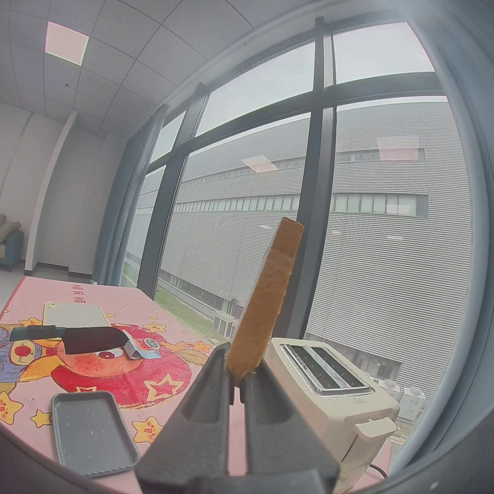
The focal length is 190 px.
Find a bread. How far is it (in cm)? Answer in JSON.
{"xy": [266, 297], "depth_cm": 7.1}
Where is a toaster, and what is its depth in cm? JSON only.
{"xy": [328, 390], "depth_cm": 18.7}
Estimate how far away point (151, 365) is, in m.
0.390
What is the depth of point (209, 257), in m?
1.244
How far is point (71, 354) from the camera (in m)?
0.313
